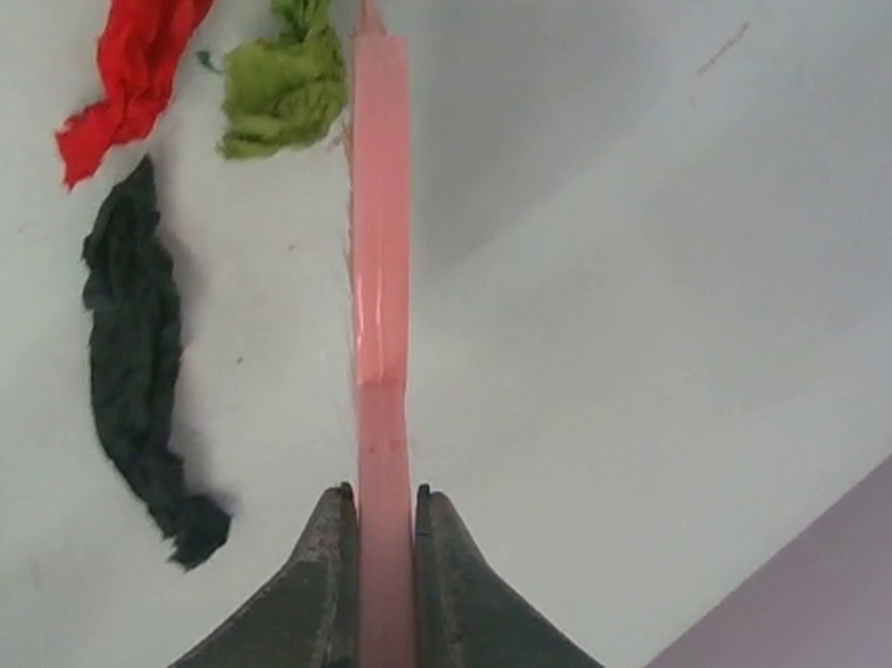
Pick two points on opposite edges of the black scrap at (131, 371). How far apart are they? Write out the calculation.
Real span ≈ 2.9 cm
Opposite edges: (92, 380), (179, 361)
Span in the image = √((179 − 92)² + (380 − 361)²) = 89 px
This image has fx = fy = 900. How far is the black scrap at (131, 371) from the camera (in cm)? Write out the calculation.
Depth = focal length × real span ÷ span in the image = 900 × 2.9 ÷ 89 = 29.3 cm
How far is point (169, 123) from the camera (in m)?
0.27
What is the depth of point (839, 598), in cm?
47.2
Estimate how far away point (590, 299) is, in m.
0.35
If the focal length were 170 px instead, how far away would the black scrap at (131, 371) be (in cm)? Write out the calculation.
Depth = focal length × real span ÷ span in the image = 170 × 2.9 ÷ 89 = 5.5 cm
